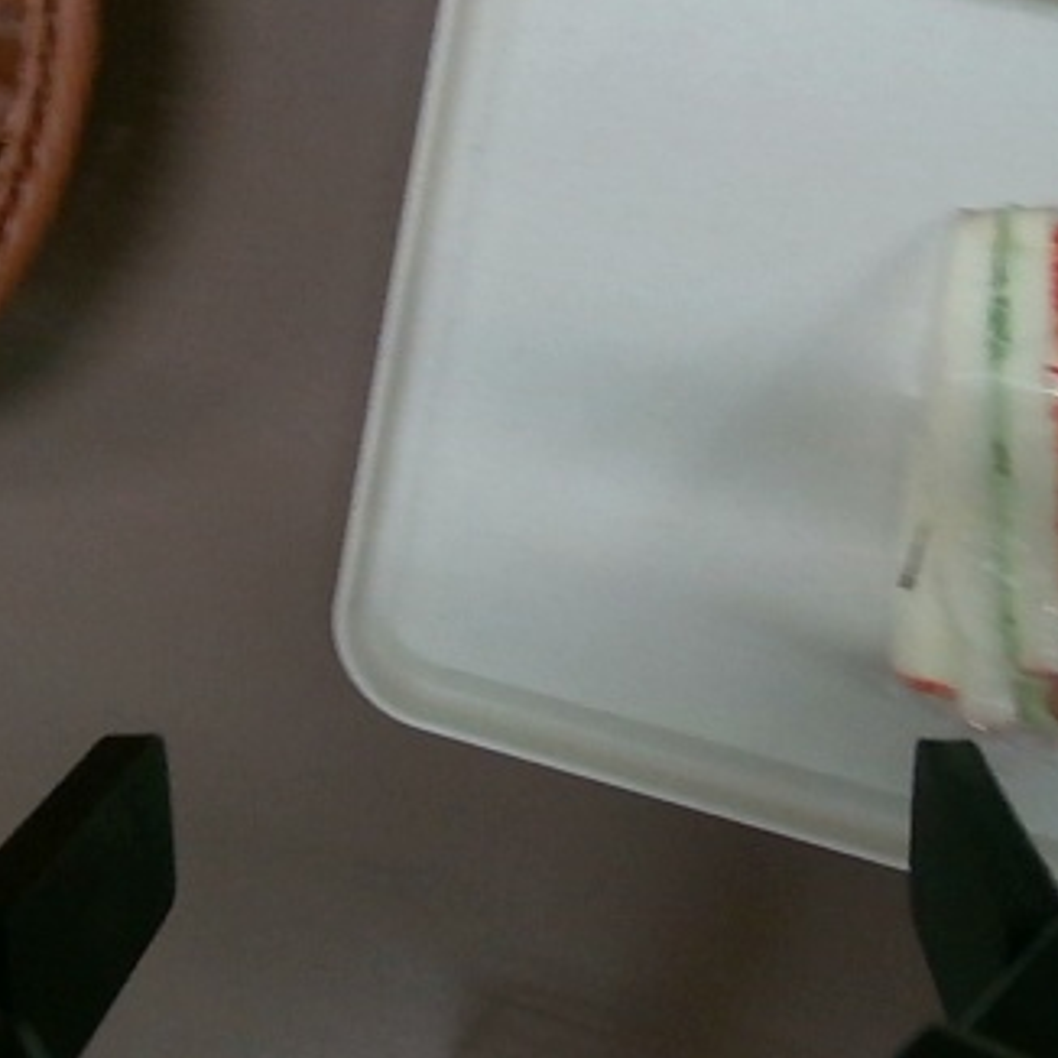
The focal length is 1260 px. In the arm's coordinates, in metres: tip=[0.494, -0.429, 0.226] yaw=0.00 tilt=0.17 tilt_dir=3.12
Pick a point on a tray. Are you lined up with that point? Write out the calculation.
Tray: at (712, 124)
Going straight down, the gripper lands at: (723, 406)
Gap right in the picture ~ -0.003 m
Gap up in the picture ~ 0.084 m
Picture right, in the arm's axes = (cos(yaw), sin(yaw)) = (cos(0.00), sin(0.00)) = (1.000, 0.000)
Picture up, in the arm's axes = (-sin(yaw), cos(yaw)) = (0.000, 1.000)
Move = gap right * picture right + gap up * picture up = -0.003 * (1.000, 0.000) + 0.084 * (0.000, 1.000) = (-0.003, 0.084) m
New position = tip + move = (0.494, -0.429) + (-0.003, 0.084) = (0.491, -0.345) m
Length of the move = sqrt((-0.003)**2 + 0.084**2) = 0.084 m
Lined up (within 0.02 m)? 0.084 >= 0.02, so no
